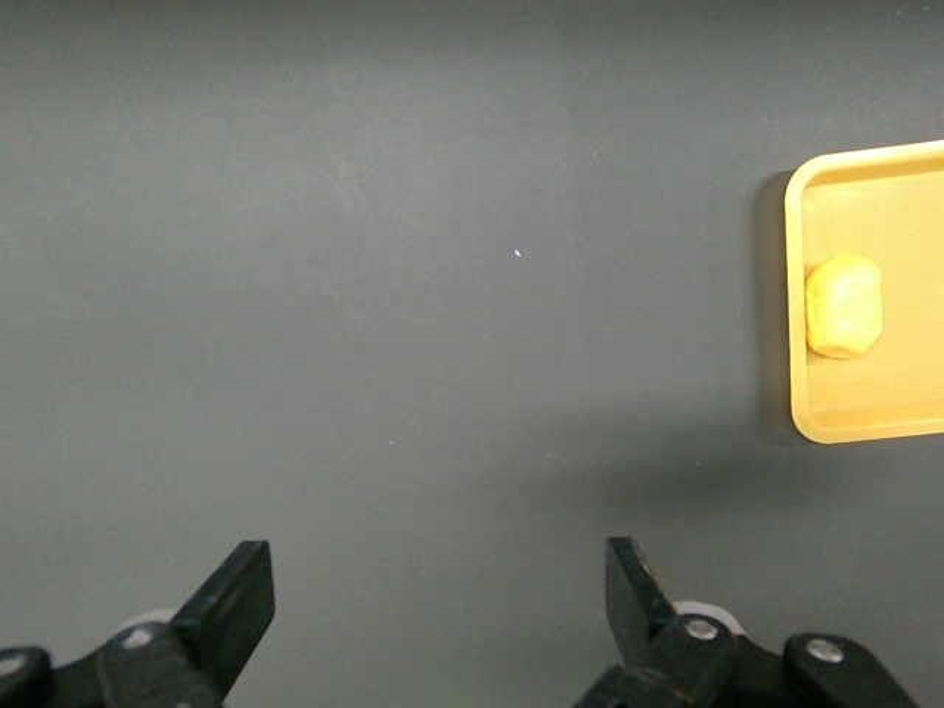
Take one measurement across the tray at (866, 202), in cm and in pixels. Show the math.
Physical size ≈ 26.2 cm
Opposite edges: (864, 151), (864, 438)
Size in the image = 438 - 151 = 287 px
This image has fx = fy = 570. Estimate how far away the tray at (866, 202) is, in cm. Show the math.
Depth = focal length * physical size / size in the image = 570 * 26.2 / 287 = 52.0 cm
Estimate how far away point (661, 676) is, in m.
0.090
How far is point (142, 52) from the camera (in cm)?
52.7
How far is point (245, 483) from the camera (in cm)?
59.1
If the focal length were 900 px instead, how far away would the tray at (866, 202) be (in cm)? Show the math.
Depth = focal length * physical size / size in the image = 900 * 26.2 / 287 = 82.2 cm
